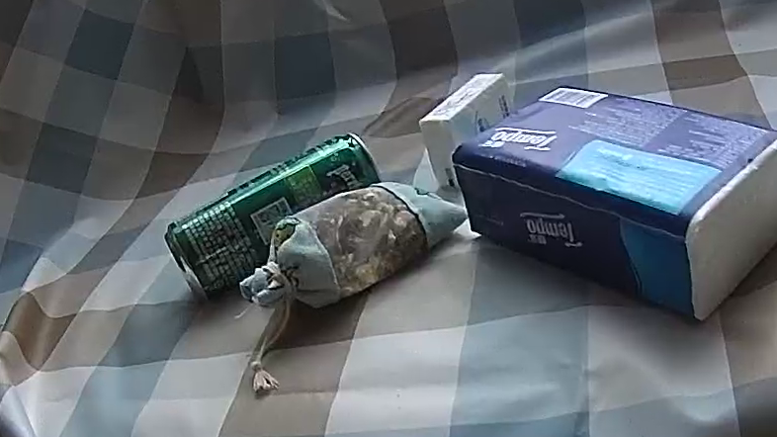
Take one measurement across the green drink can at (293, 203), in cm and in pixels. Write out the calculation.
Physical size ≈ 14.3 cm
Opposite edges: (181, 267), (372, 160)
Size in the image = √((372 − 181)² + (267 − 160)²) = 219 px
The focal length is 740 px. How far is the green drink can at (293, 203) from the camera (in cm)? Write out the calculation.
Distance = focal length × physical size / size in the image = 740 × 14.3 / 219 = 48.3 cm
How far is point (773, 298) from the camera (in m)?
0.330
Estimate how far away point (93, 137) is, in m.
0.690
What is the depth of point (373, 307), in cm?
41.7
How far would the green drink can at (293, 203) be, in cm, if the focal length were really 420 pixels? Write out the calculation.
Distance = focal length × physical size / size in the image = 420 × 14.3 / 219 = 27.4 cm
